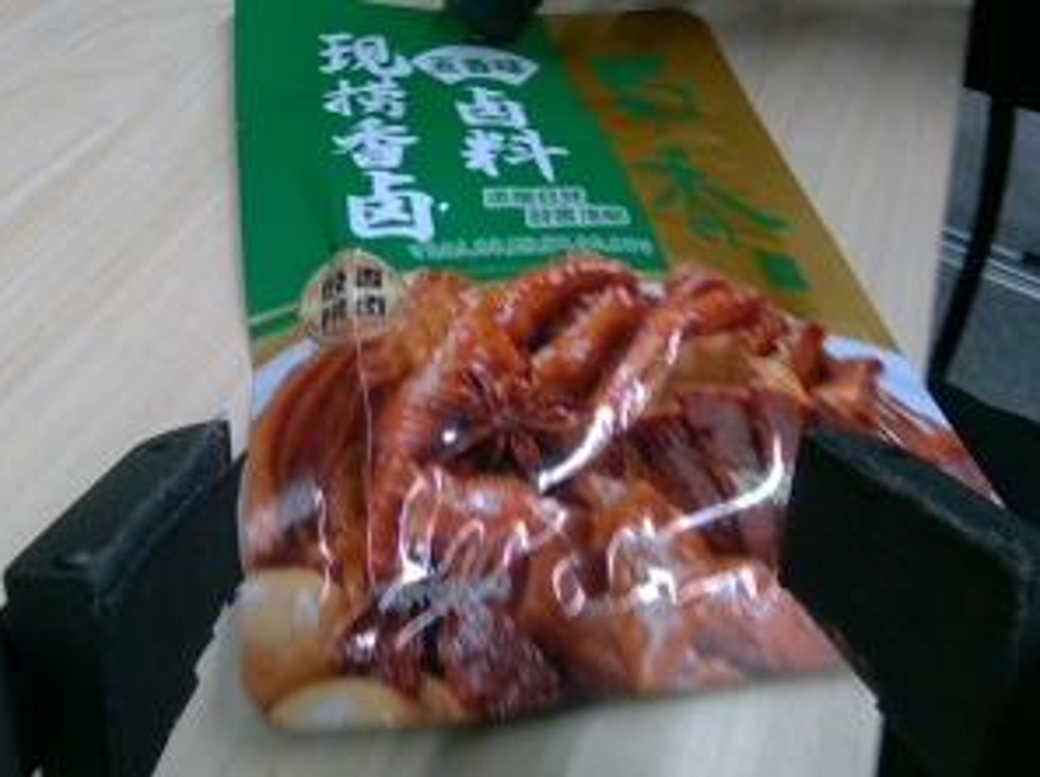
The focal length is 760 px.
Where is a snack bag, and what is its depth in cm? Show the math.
Pixel: (565, 323)
Endpoints: (258, 364), (903, 359)
Span in pixels = sqrt((903 - 258)^2 + (364 - 359)^2) = 645 px
Real span ≈ 15.6 cm
Distance from the camera = focal length * real span / span in pixels = 760 * 15.6 / 645 = 18.4 cm
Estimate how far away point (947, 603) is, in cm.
7.0
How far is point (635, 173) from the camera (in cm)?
20.8
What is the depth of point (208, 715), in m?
0.13
